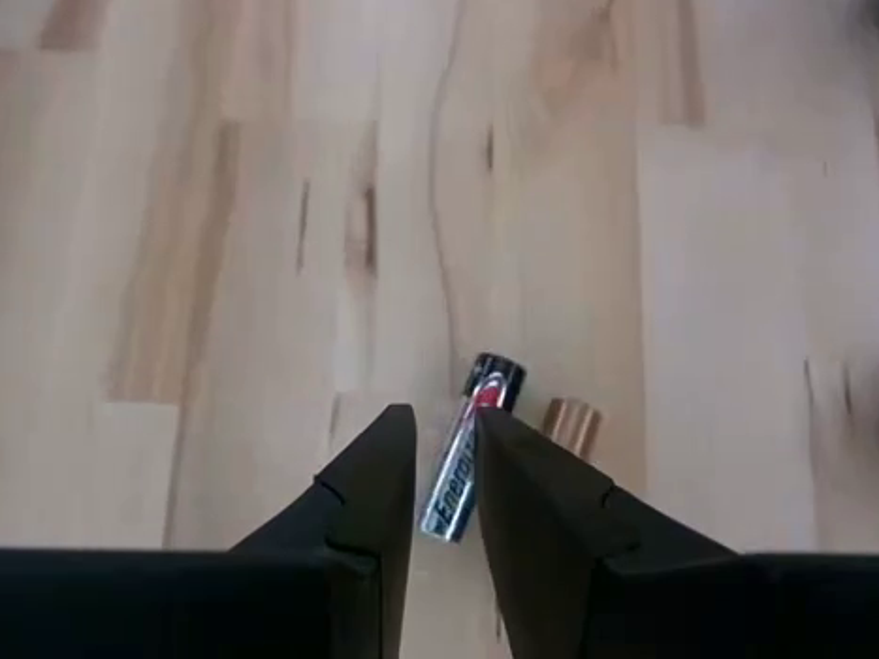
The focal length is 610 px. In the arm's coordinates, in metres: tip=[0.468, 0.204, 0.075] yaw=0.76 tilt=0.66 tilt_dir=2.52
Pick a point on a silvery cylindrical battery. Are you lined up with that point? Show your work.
Silvery cylindrical battery: at (494, 379)
Spot straight below the gripper: (458, 457)
Gap right in the image ≈ 0.010 m
Gap up in the image ≈ 0.019 m
Image right, in the arm's axes = (cos(yaw), sin(yaw)) = (cos(0.76), sin(0.76)) = (0.725, 0.689)
Image up, in the arm's axes = (-sin(yaw), cos(yaw)) = (-0.689, 0.725)
Move = gap right × image right + gap up × image up = 0.010 × (0.725, 0.689) + 0.019 × (-0.689, 0.725) = (-0.006, 0.021) m
New position = tip + move = (0.468, 0.204) + (-0.006, 0.021) = (0.462, 0.225) m
Distance to move = √((-0.006)² + 0.021²) = 0.022 m
Lined up (within 0.02 m)? 0.022 ≥ 0.02, so no
